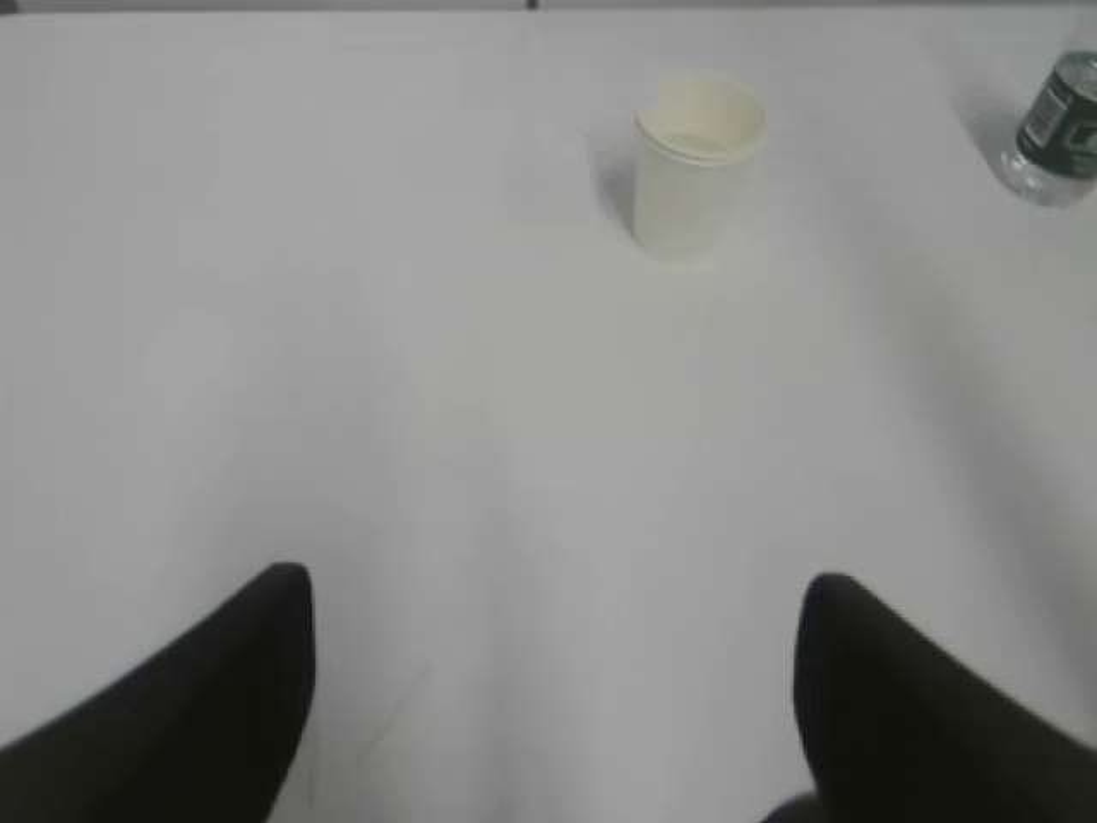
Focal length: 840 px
In a frame centered on the bottle seen at [1049, 163] with image x pointing right, is the x coordinate of the cup negative or positive?
Negative
To swap the bottle seen at [1049, 163] and the cup, which way should someone at the camera slide the cup, left or right?
Right
